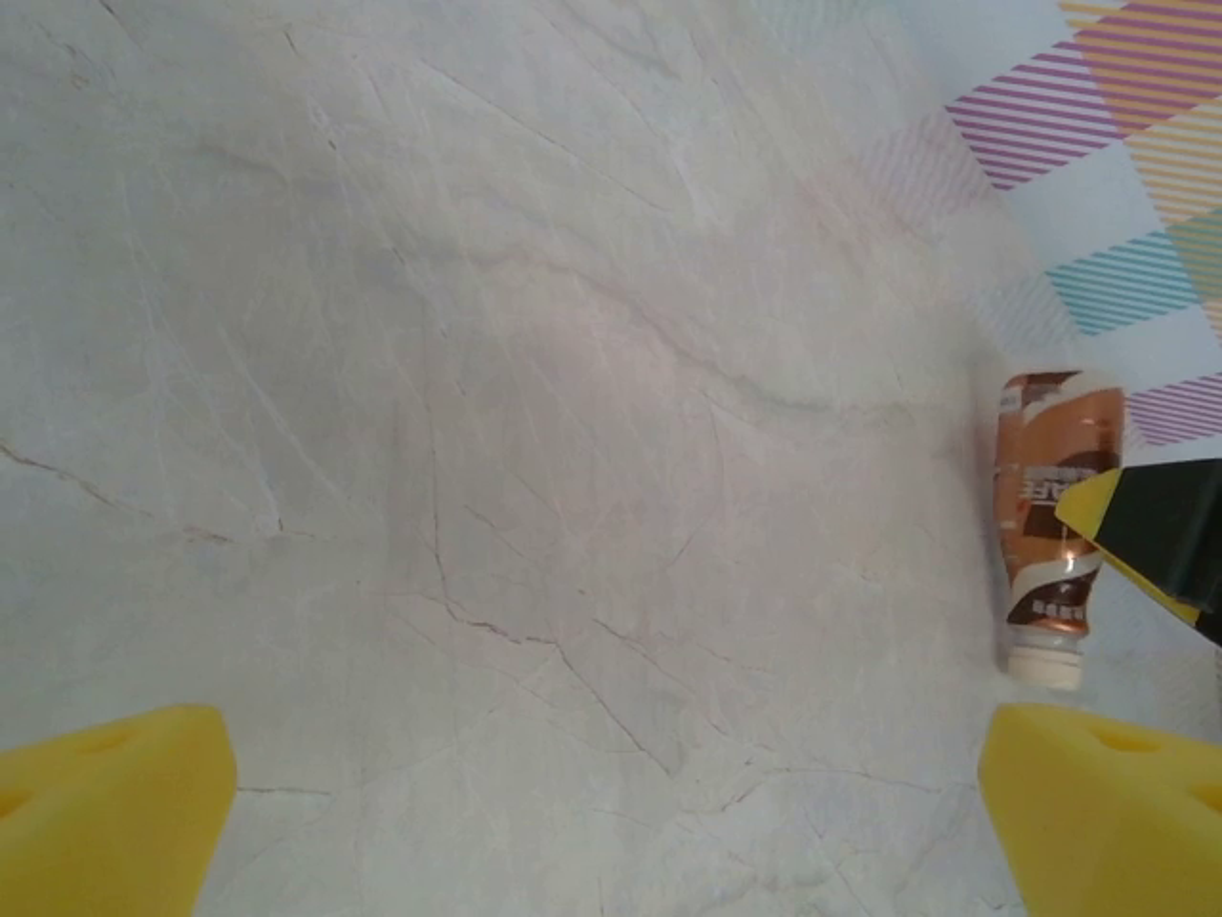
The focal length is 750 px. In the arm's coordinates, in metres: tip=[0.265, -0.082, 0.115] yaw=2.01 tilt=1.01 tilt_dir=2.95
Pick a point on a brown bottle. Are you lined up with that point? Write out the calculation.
Brown bottle: pixel (1062, 419)
Spot straight below the gripper: (293, 725)
Error right in the picture ≈ 0.348 m
Error up in the picture ≈ 0.137 m
Picture right, in the arm's axes = (cos(yaw), sin(yaw)) = (cos(2.01), sin(2.01)) = (-0.425, 0.905)
Picture up, in the arm's axes = (-sin(yaw), cos(yaw)) = (-0.905, -0.425)
Move = error right * picture right + error up * picture up = 0.348 * (-0.425, 0.905) + 0.137 * (-0.905, -0.425) = (-0.272, 0.257) m
Target = tip + move = (0.265, -0.082) + (-0.272, 0.257) = (-0.007, 0.175) m
Distance to move = sqrt((-0.272)^2 + 0.257^2) = 0.374 m
Lined up (within 0.02 m)? 0.374 >= 0.02, so no
